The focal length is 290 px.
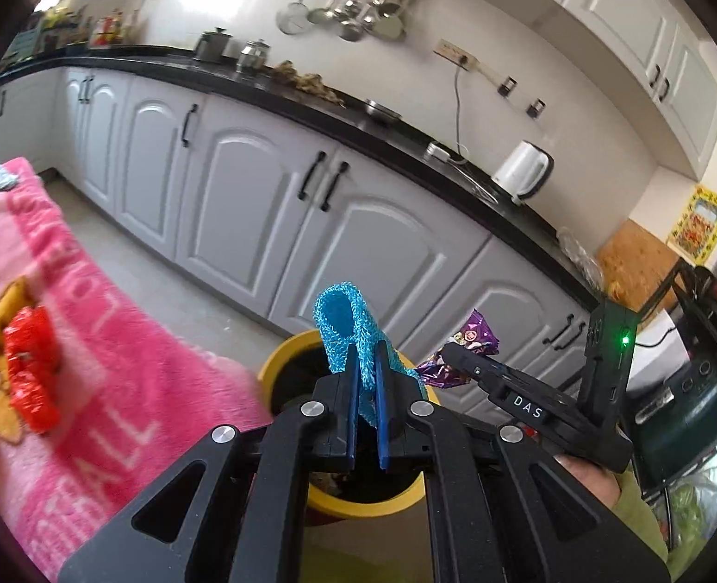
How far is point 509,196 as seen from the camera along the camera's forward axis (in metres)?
0.866

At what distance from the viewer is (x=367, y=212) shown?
0.638 metres

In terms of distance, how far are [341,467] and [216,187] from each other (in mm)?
795

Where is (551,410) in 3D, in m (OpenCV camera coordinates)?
(0.118, 0.074, 0.134)

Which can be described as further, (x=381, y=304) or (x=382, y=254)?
(x=381, y=304)

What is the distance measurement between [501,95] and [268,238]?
1016 mm

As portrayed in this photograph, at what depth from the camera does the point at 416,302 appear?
0.743m

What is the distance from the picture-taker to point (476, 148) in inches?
37.78

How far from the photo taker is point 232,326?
93.2 centimetres

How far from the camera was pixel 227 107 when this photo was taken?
547mm

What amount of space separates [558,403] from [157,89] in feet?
3.492

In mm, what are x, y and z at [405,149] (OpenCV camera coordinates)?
(100, -306, 559)

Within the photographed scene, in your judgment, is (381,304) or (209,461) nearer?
(209,461)

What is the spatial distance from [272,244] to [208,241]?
0.774ft

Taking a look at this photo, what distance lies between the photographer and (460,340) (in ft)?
0.773

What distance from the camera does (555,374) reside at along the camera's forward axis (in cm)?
78.1
